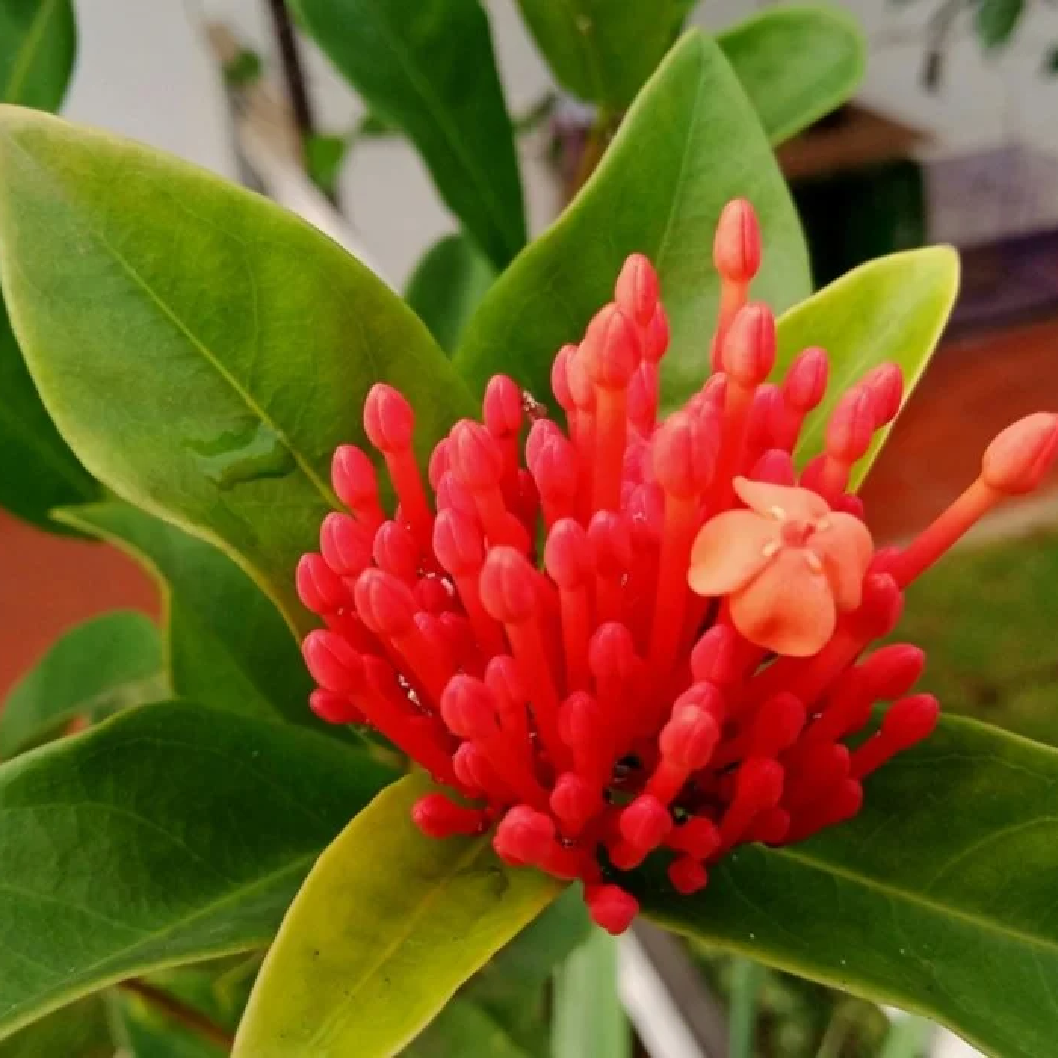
| depth at the purple plastic basket (feet) | 10.6 |
